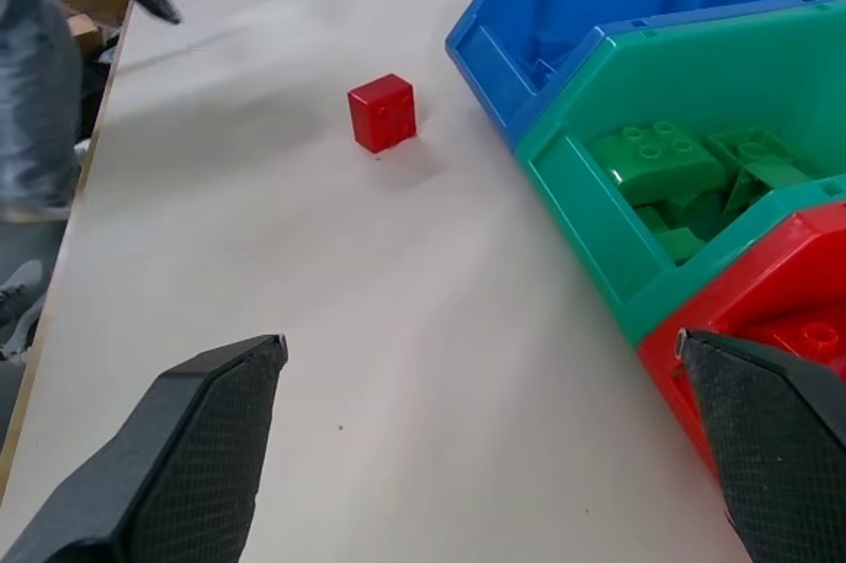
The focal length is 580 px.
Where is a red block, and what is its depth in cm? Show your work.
Location: (383, 102)
Edges: (378, 81), (390, 145)
Size in the image = sqrt((390 - 378)^2 + (145 - 81)^2) = 65 px
Physical size ≈ 3.5 cm
Distance from the camera = focal length * physical size / size in the image = 580 * 3.5 / 65 = 31.2 cm
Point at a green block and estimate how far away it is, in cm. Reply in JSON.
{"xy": [651, 160], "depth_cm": 24.4}
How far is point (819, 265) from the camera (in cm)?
16.8
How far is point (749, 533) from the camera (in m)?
0.080
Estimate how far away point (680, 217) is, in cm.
25.8
